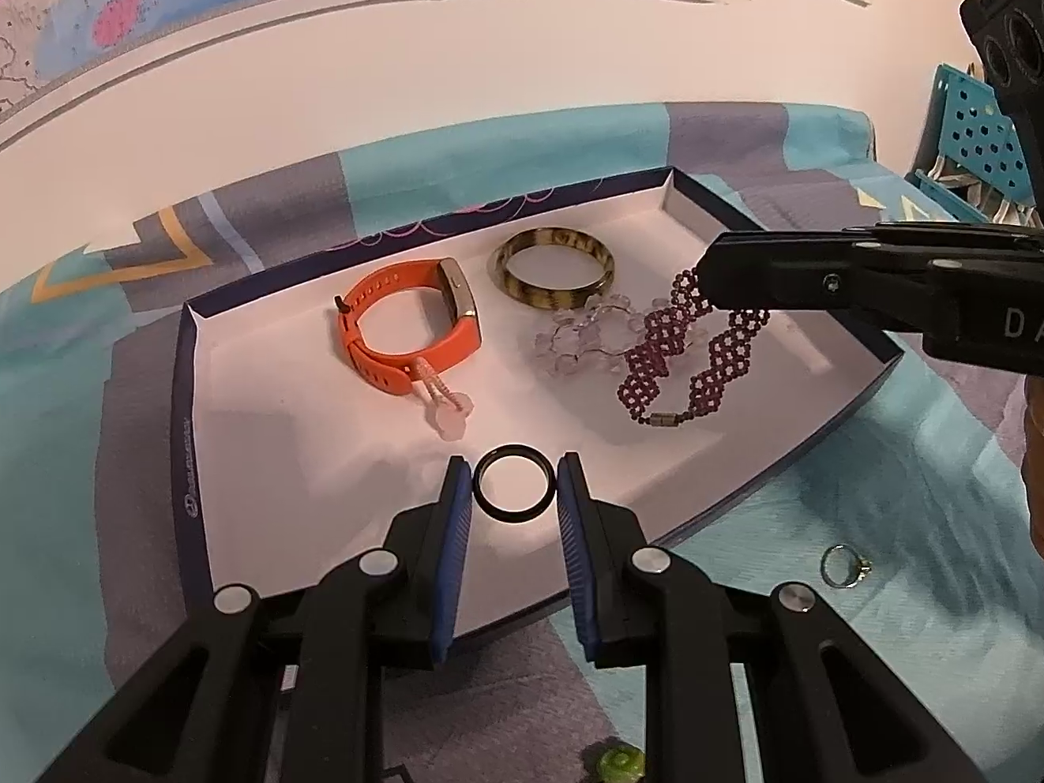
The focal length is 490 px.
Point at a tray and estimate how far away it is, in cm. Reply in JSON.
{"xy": [298, 462], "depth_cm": 17.3}
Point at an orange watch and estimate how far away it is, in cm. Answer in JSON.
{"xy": [394, 373], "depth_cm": 18.6}
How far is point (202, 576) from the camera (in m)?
0.118
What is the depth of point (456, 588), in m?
0.084
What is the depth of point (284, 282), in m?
0.220
